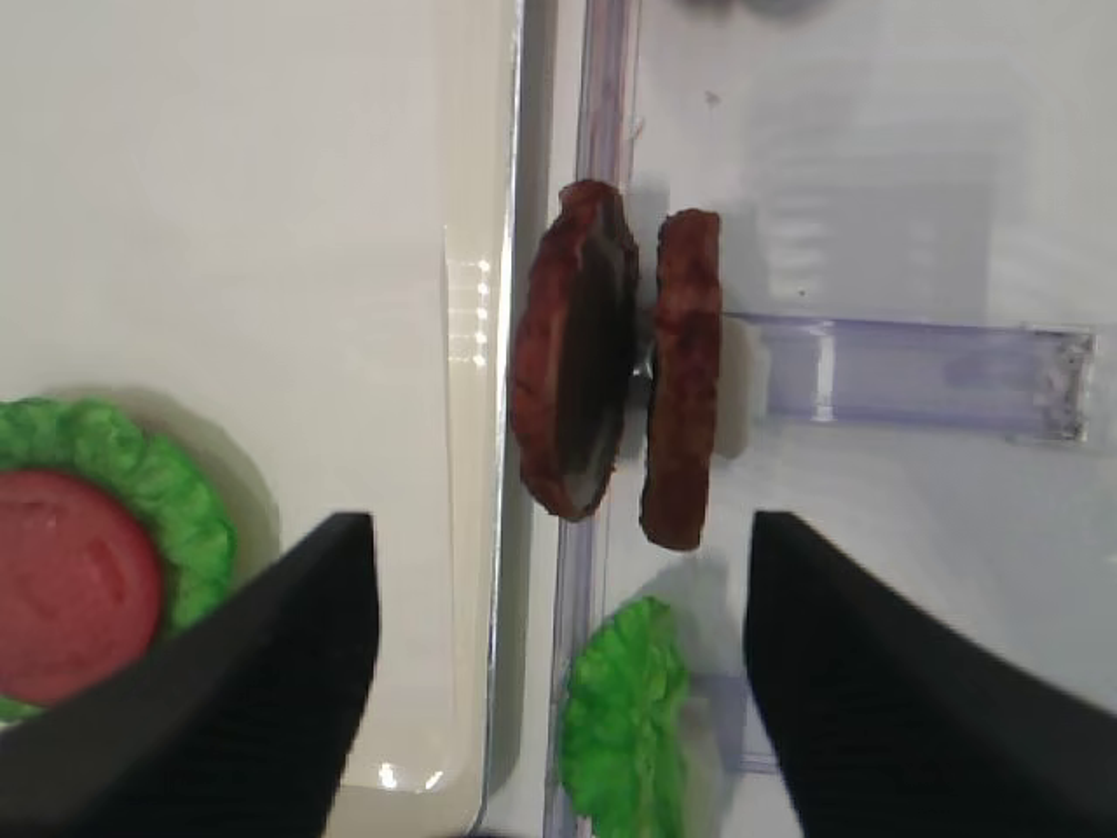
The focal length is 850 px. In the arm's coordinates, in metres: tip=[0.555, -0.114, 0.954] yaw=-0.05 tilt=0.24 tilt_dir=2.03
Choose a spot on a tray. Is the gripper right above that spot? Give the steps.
Tray: pixel (897, 157)
Spot straight below the gripper: (608, 410)
Gap right in the image ≈ 0.086 m
Gap up in the image ≈ 0.072 m
Image right, in the arm's axes = (cos(yaw), sin(yaw)) = (cos(-0.05), sin(-0.05)) = (0.999, -0.050)
Image up, in the arm's axes = (-sin(yaw), cos(yaw)) = (0.050, 0.999)
Move = gap right × image right + gap up × image up = 0.086 × (0.999, -0.050) + 0.072 × (0.050, 0.999) = (0.090, 0.068) m
Target = tip + move = (0.555, -0.114) + (0.090, 0.068) = (0.645, -0.046) m
Length of the move = √(0.090² + 0.068²) = 0.113 m
Lined up (within 0.02 m)? 0.113 ≥ 0.02, so no
